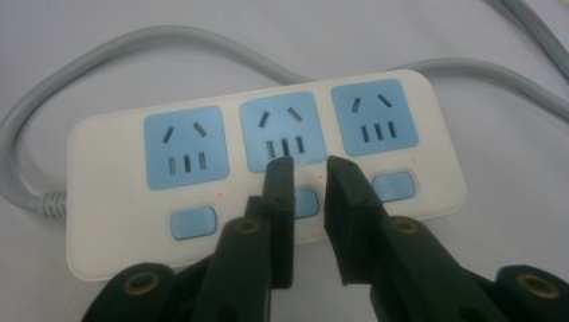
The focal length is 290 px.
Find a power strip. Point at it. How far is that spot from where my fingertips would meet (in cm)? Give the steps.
Where the fingertips would meet: pixel (306, 183), depth ≈ 11.2 cm
Power strip: pixel (121, 222), depth ≈ 11.4 cm
Ahead = object depth - fingertip depth = 11.4 - 11.2 = 0.2 cm
Right of the fingertips ≈ -7.3 cm
Down from the fingertips ≈ 1.6 cm
Straight-line distance = sqrt(ahead^2 + right^2 + down^2) = sqrt(0.2^2 + (-7.3)^2 + 1.6^2) = 7.5 cm
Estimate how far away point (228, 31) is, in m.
0.17
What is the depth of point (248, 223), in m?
0.07
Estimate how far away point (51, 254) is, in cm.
13.7
